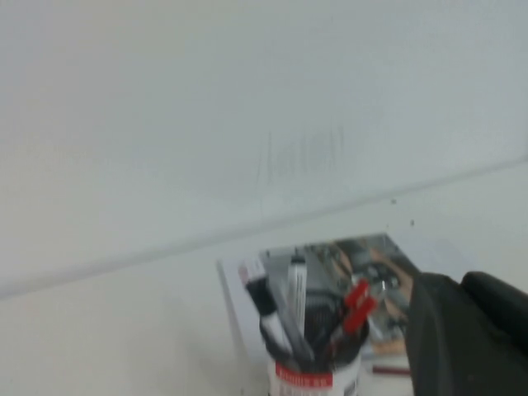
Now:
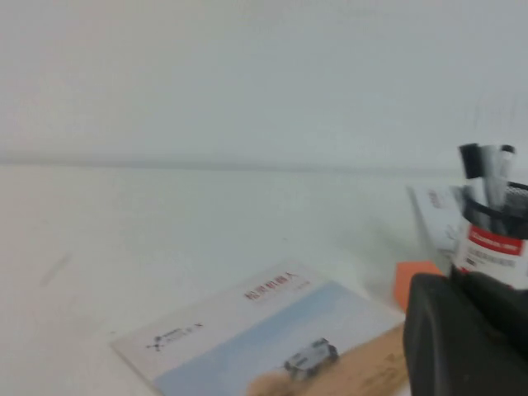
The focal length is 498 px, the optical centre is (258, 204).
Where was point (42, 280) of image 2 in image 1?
out of view
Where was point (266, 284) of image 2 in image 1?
out of view
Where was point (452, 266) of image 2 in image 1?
[268, 395]
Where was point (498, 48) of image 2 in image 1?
[269, 107]
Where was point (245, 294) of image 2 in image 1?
out of view
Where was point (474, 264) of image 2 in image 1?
out of view
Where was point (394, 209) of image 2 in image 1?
[206, 304]
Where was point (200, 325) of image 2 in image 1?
out of view
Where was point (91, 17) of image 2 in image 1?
out of view
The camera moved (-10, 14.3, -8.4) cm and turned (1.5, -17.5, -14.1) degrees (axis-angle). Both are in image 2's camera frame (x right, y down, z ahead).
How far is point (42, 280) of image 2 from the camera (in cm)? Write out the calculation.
In image 1: out of view, so can't triangulate
Depth by eye ~ 53.8 cm
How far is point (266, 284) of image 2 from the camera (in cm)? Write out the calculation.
In image 1: out of view, so can't triangulate
Depth by eye ~ 53.8 cm
